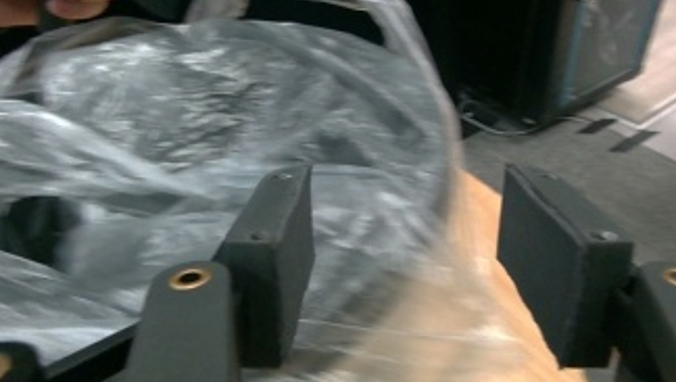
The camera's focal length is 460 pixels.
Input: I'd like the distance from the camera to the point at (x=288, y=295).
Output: It's about 3.2 inches away.
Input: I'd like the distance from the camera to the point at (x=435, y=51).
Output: It's about 62.7 inches away.
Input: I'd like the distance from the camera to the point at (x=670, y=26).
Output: It's about 85.3 inches away.
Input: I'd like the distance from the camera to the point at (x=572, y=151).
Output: It's about 61.4 inches away.
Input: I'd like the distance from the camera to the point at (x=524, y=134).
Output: It's about 65.4 inches away.
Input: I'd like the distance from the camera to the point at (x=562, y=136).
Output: It's about 64.0 inches away.
